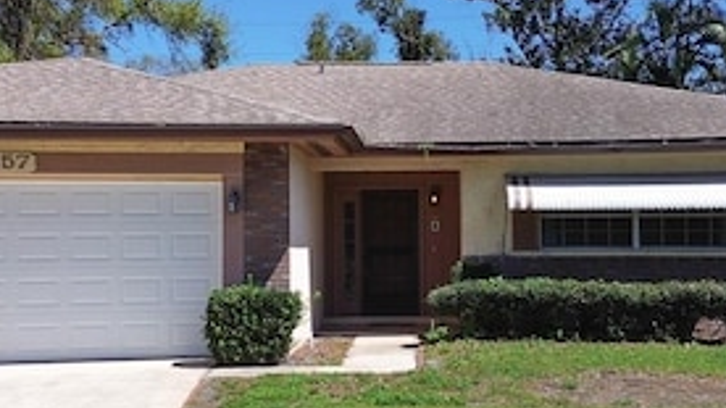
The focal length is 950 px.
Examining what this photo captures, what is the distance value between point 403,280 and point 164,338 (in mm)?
5464

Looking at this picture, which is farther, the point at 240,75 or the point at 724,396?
the point at 240,75

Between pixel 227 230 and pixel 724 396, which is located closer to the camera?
pixel 724 396

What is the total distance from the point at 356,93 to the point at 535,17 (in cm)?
1873

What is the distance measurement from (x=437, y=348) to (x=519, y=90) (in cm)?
785

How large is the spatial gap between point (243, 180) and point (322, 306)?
4549 millimetres

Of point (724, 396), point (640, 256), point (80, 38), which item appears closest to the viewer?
point (724, 396)

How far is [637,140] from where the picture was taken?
50.3 feet

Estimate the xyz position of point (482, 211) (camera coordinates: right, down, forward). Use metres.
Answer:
(2.07, 0.14, 16.33)

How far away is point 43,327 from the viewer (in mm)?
12858

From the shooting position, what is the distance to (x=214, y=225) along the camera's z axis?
1310 centimetres

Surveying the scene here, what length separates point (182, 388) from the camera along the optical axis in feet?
35.2

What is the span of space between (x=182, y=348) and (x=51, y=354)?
1.72 meters

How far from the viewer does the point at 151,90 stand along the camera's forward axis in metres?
14.1

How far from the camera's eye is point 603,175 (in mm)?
15969

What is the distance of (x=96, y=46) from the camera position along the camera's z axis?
31.9m

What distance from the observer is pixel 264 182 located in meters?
13.1

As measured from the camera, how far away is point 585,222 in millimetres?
16010

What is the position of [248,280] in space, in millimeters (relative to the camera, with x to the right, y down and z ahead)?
(-1533, 1033, 12858)

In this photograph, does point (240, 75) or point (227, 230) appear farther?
point (240, 75)

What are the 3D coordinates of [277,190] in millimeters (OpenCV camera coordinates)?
(-1166, -174, 13120)

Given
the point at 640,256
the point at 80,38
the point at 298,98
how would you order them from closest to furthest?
the point at 640,256, the point at 298,98, the point at 80,38

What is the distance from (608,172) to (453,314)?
4.04 metres
